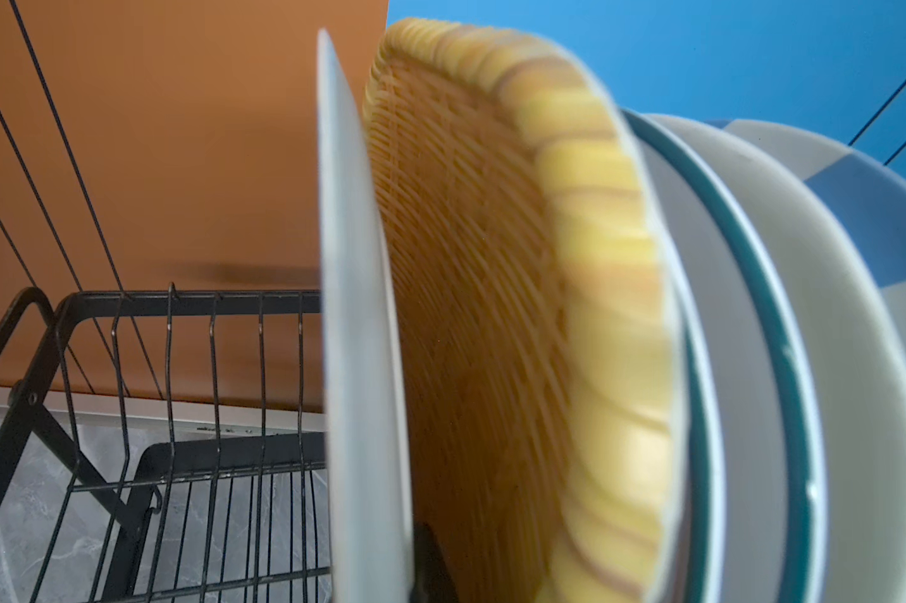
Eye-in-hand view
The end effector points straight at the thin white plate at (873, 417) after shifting 8.7 cm to the right and 3.6 cm up.
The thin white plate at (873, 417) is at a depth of 7.7 cm.
